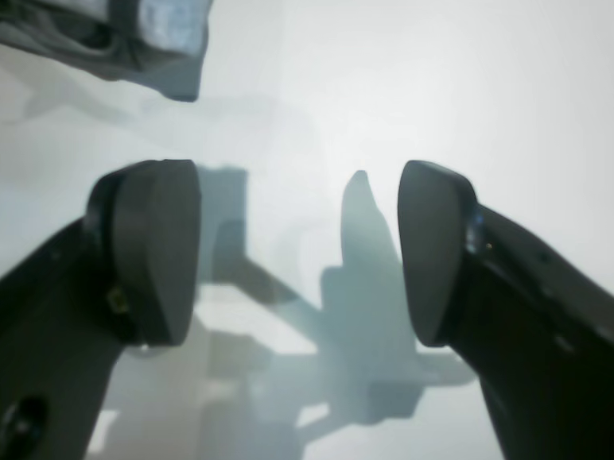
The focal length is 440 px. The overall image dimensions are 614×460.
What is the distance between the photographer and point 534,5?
0.521ft

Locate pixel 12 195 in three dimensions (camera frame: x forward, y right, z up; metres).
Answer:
(0.156, -0.103, 0.012)

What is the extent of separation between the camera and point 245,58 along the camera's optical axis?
15.5 cm

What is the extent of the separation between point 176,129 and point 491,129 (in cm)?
11.7

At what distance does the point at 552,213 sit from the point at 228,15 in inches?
5.62

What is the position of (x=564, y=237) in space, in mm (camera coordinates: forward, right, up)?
(169, 102, -3)

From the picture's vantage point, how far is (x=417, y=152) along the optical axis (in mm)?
163

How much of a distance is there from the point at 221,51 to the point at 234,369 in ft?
0.39

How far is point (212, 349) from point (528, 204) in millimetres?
134

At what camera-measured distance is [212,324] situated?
16.8cm

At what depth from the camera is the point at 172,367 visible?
17.0 cm

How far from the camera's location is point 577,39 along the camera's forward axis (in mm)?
161

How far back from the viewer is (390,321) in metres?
0.17

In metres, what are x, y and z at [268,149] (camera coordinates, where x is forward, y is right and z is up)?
(0.160, -0.014, 0.030)

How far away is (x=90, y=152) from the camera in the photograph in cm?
15.5

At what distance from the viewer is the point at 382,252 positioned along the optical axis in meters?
0.17

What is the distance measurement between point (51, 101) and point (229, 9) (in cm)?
6.9

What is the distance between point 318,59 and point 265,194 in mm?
53
